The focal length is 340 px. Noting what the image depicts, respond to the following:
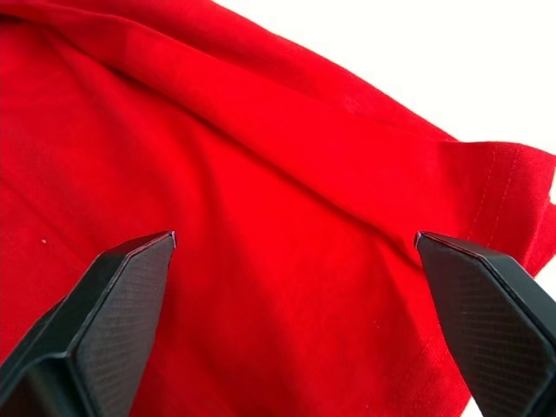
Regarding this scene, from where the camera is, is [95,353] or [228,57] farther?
[228,57]

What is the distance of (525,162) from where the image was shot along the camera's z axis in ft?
0.374

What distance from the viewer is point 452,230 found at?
0.120 m

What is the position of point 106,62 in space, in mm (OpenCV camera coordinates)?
(-75, -63, 148)

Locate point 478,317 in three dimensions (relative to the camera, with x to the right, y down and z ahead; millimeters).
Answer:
(43, 24, 72)

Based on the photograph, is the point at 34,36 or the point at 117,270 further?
the point at 34,36

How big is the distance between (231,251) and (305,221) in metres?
0.029

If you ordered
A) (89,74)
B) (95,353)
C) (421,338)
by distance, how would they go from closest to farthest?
(95,353) → (421,338) → (89,74)

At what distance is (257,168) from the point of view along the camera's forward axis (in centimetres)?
13.2

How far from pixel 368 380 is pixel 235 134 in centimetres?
9.9

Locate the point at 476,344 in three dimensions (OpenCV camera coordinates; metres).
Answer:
(0.043, 0.030, 0.073)

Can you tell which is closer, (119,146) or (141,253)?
(141,253)

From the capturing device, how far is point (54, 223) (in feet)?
0.396

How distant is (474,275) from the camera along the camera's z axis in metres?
0.073

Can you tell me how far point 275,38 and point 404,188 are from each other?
0.087 meters

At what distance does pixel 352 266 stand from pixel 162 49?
0.116 m

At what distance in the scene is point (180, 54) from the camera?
0.467 feet

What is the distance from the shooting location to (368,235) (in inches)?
4.81

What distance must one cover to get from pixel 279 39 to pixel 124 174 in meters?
0.088

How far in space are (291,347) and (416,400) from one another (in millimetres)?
41

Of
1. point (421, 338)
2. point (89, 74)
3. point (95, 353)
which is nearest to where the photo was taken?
point (95, 353)

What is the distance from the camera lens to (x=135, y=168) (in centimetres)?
13.0

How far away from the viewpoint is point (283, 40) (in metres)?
0.151
